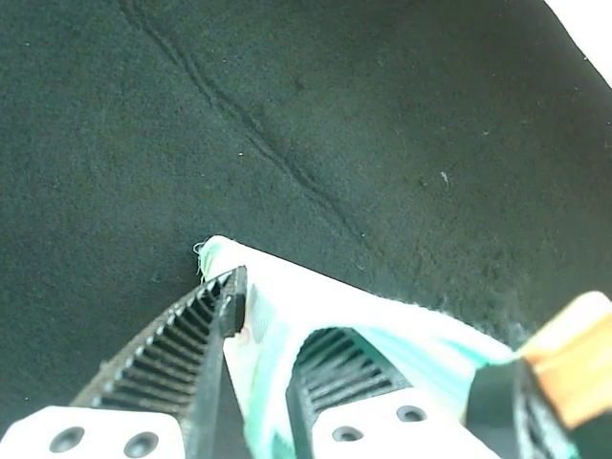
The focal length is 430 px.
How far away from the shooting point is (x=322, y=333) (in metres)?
0.10

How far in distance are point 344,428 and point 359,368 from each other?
18 mm

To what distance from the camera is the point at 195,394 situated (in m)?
0.09

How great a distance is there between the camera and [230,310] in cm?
11.9

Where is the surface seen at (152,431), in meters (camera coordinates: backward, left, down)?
(-0.070, 0.025, 0.033)

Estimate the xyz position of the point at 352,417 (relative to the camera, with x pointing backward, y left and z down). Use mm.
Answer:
(-76, -8, 33)

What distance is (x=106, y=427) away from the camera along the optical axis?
7.1 centimetres

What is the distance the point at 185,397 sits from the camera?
8.5 centimetres

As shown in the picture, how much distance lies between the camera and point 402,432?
0.236ft

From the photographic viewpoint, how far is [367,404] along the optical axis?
0.08 meters

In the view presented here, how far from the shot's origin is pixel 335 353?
0.10 metres
